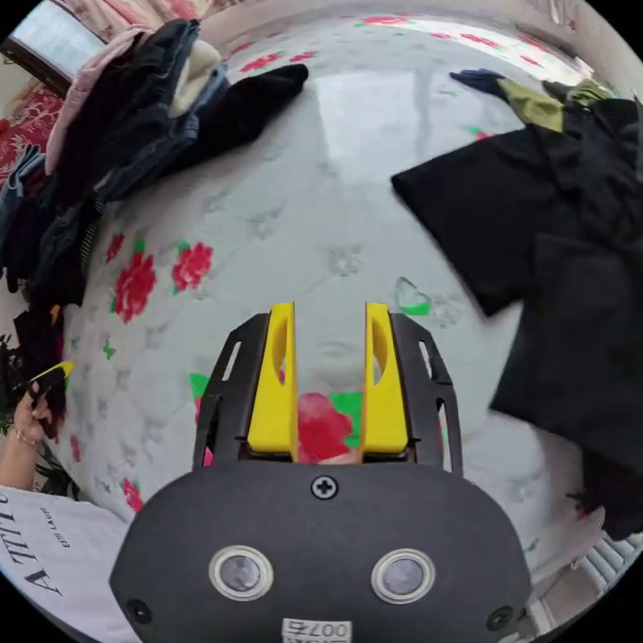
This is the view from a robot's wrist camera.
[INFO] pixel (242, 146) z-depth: 33 cm
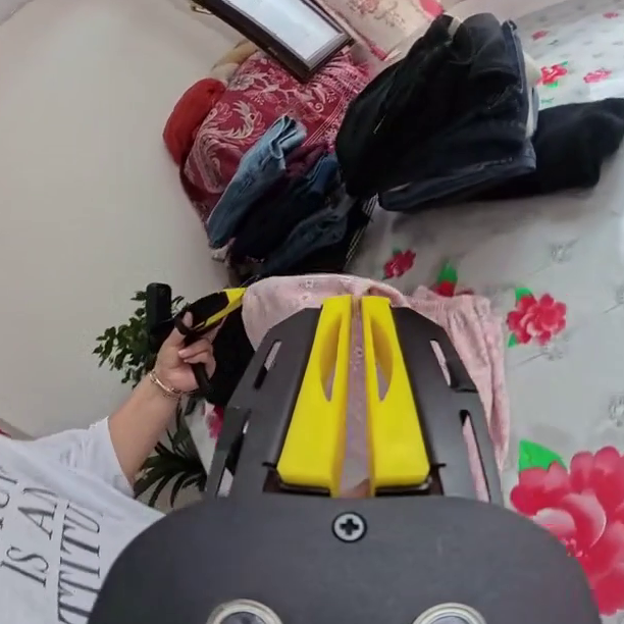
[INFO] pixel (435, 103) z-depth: 32 cm
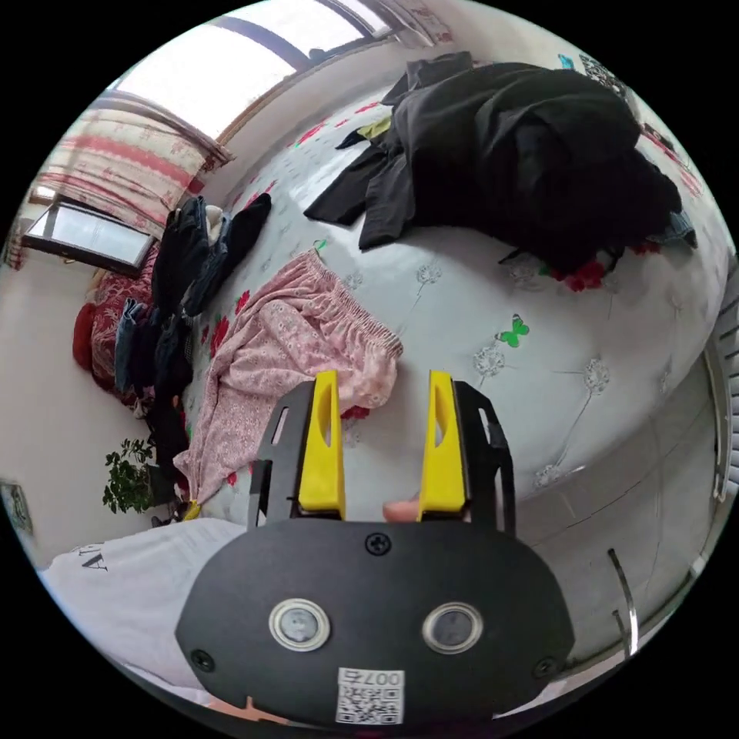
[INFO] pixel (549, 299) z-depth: 19 cm
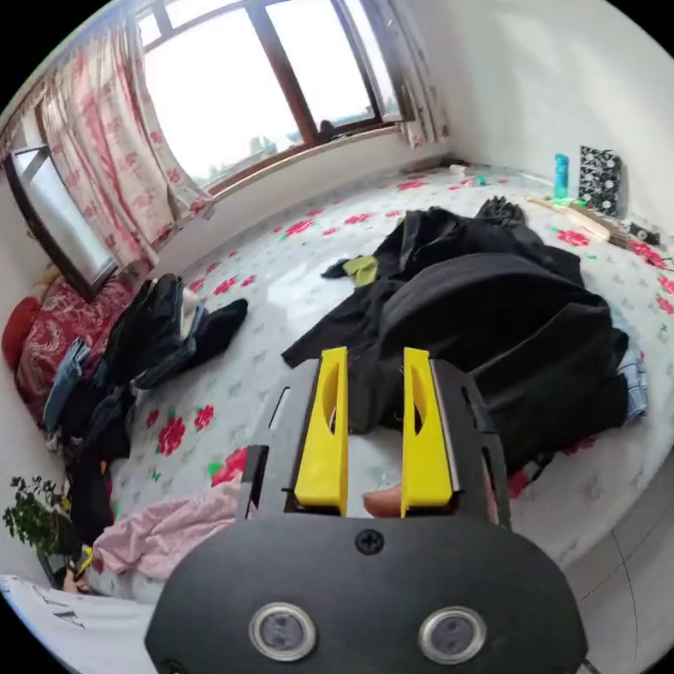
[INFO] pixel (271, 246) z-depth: 128 cm
